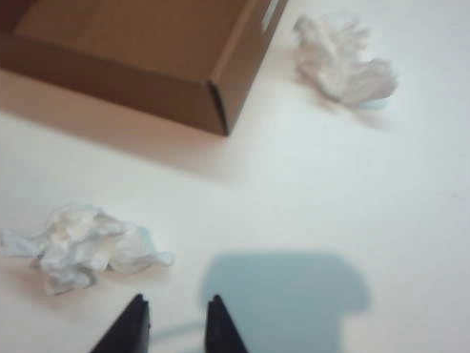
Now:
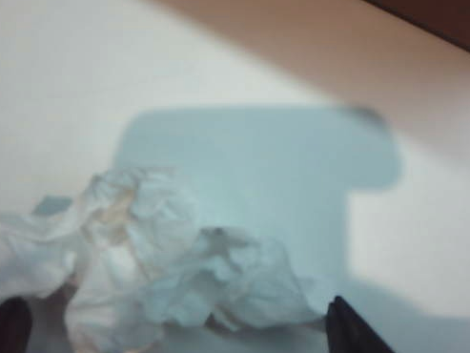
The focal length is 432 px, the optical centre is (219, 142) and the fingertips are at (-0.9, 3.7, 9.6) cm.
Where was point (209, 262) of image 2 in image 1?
[97, 230]
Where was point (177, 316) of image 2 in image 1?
[91, 263]
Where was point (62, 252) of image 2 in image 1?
[39, 244]
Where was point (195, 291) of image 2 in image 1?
[100, 253]
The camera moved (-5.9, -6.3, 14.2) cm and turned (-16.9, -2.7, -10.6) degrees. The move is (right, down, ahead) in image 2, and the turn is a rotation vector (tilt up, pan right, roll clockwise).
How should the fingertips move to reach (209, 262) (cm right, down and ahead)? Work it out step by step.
Same point in image 1: (97, 230)
Lens distortion: small
With the camera's turn undone = (97, 230) rotated by (16.9, 2.7, 10.6) degrees = (118, 80)
Shift in y = 80 - 262 = -182 px
Pixels from centre = 80 - 142 = -62 px
Depth = (focal length * move down - pixels from centre * move ahead) / shift = (432 * (-6.3) - (-62) * 14.2) / (-182) = (-2721.6 - (-880.4)) / (-182) = -1841.2 / (-182) = 10.1 cm
Right of the camera = (x - centre x) * depth / focal length = (209 - 219) * 10.1 / 432 = -0.2 cm
Down from the camera = (y - centre y) * depth / focal length = (262 - 142) * 10.1 / 432 = 2.8 cm
From the fingertips = (right, down, depth) - fingertips = (-0.2, 2.8, 10.1) - (-0.9, 3.7, 9.6) = (0.7, -0.9, 0.5) cm
Would the fingertips close on that exact spot? maybe
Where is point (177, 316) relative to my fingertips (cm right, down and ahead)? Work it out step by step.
Same point in image 1: (91, 263)
Lens distortion: small
With the camera's turn undone = (91, 263) rotated by (16.9, 2.7, 10.6) degrees = (109, 110)
Shift in y = 110 - 316 = -206 px
Pixels from centre = 110 - 142 = -32 px
Depth = (focal length * move down - pixels from centre * move ahead) / shift = (432 * (-6.3) - (-32) * 14.2) / (-206) = (-2721.6 - (-454.4)) / (-206) = -2267.2 / (-206) = 11.0 cm
Right of the camera = (x - centre x) * depth / focal length = (177 - 219) * 11.0 / 432 = -1.1 cm
Down from the camera = (y - centre y) * depth / focal length = (316 - 142) * 11.0 / 432 = 4.4 cm
From the fingertips = (right, down, depth) - fingertips = (-1.1, 4.4, 11.0) - (-0.9, 3.7, 9.6) = (-0.2, 0.7, 1.4) cm
Would the fingertips close on that exact spot? maybe
